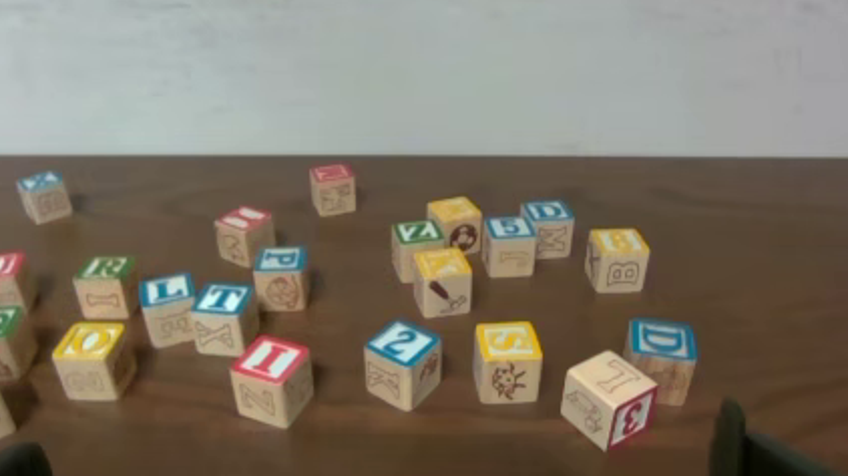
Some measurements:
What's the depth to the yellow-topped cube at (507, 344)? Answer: 328 millimetres
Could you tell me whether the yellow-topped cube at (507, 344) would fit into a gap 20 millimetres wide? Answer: Nope
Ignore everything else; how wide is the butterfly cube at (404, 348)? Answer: 42 millimetres
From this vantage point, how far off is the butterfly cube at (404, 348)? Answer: 329 millimetres
